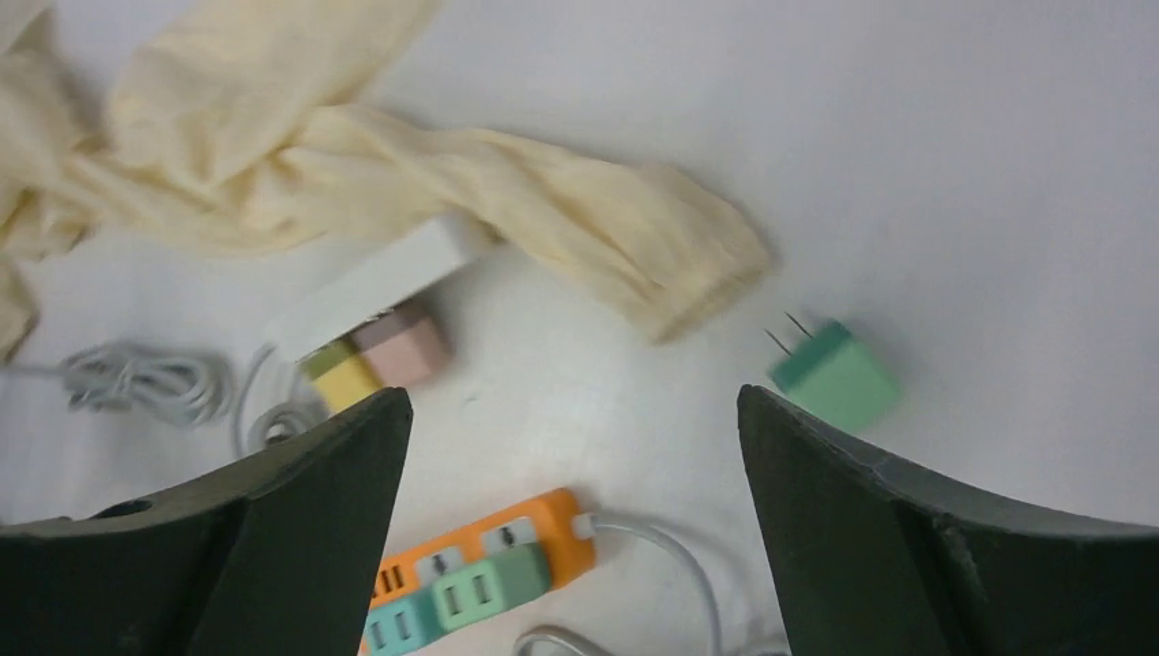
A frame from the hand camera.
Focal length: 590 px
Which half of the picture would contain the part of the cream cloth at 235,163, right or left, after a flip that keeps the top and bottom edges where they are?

right

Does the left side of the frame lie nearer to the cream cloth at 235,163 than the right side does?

yes

